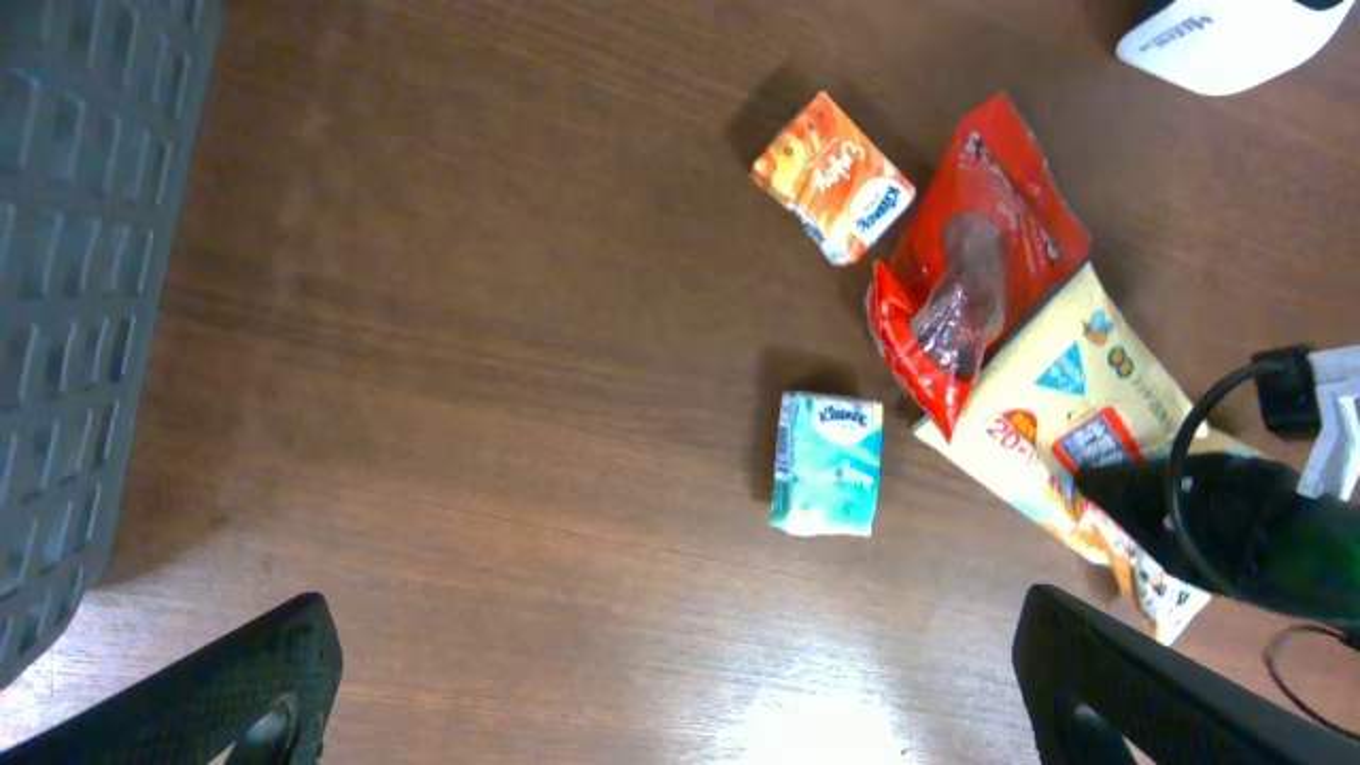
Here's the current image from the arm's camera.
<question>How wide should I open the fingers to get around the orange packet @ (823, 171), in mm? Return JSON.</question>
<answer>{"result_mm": 73}</answer>
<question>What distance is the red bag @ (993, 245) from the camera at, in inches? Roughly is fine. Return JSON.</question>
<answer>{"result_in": 15}</answer>
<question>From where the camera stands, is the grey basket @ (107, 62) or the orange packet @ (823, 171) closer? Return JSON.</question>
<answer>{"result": "grey basket"}</answer>
